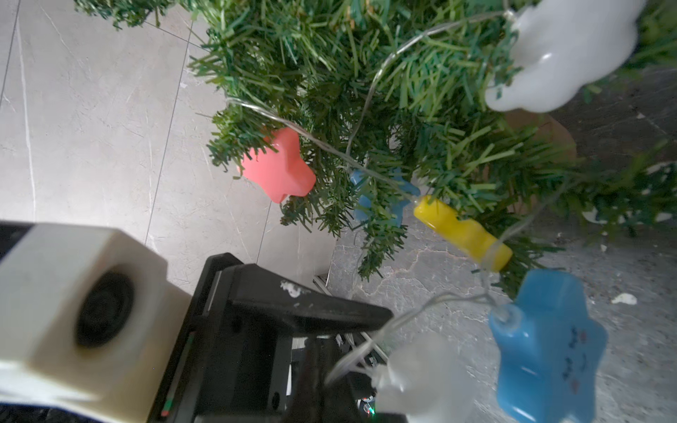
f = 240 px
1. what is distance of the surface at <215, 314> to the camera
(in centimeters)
11 centimeters
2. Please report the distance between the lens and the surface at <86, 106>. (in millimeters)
456 millimeters
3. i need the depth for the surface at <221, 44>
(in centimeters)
12 centimeters
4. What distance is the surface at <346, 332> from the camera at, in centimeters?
11 centimeters
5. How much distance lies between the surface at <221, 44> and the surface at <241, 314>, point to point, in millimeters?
124 millimeters
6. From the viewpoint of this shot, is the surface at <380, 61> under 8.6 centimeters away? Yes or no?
no
